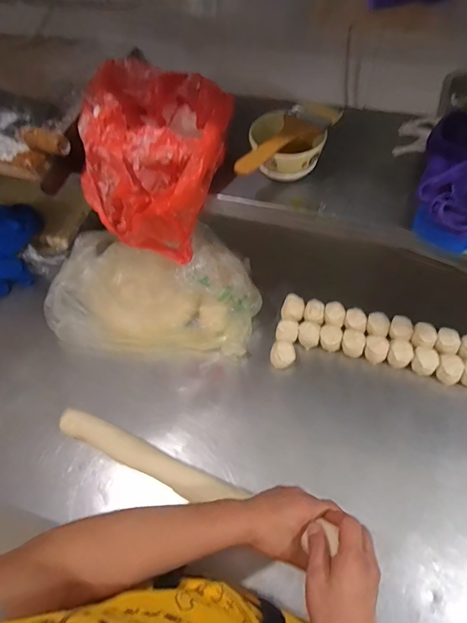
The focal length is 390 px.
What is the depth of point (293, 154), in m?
0.549
